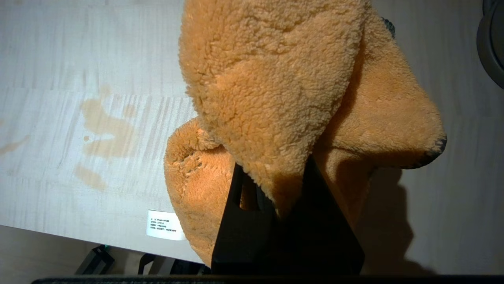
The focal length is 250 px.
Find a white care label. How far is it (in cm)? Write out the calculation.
Location: (163, 223)
Edge pixels: (165, 238), (168, 212)
Apparent size = √((168 − 165)² + (238 − 212)²) = 26 px
True size ≈ 3.2 cm
Depth = focal length × true size ÷ apparent size = 250 × 3.2 ÷ 26 = 30.8 cm
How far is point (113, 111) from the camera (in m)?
0.349
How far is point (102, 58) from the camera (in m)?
0.363
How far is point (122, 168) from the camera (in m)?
0.338
